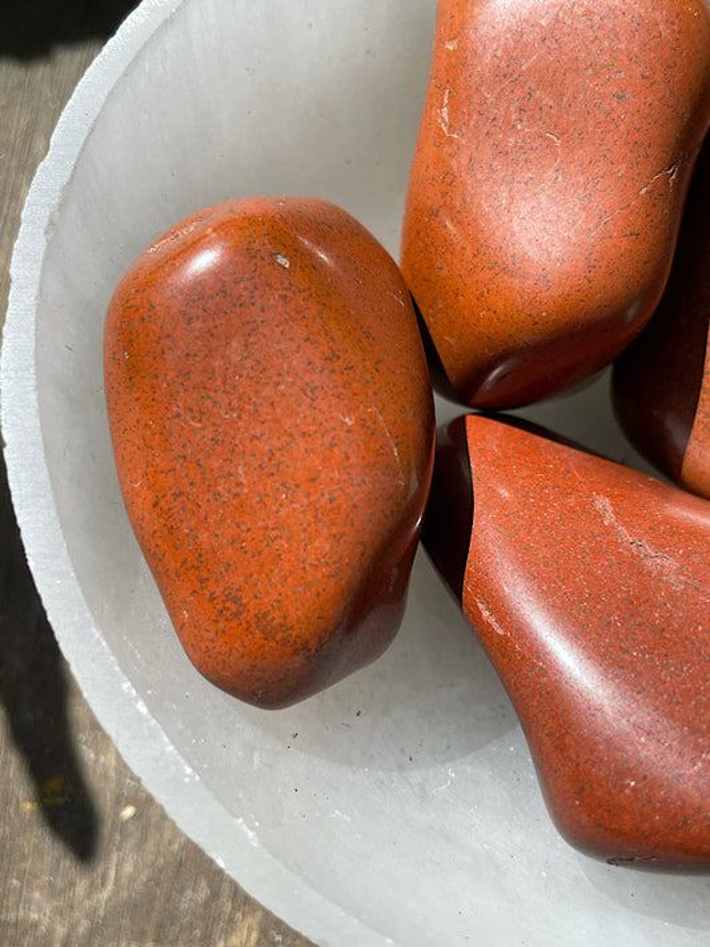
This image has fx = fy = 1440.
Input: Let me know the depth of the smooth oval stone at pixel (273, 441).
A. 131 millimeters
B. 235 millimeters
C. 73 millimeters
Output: A
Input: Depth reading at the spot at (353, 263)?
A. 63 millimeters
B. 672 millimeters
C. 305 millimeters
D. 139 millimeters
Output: D
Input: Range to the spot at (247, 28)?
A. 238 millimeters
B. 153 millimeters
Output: B
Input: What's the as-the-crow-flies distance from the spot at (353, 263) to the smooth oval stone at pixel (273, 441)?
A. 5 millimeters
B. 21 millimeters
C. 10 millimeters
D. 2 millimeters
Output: B
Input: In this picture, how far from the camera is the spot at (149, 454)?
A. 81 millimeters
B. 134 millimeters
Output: B
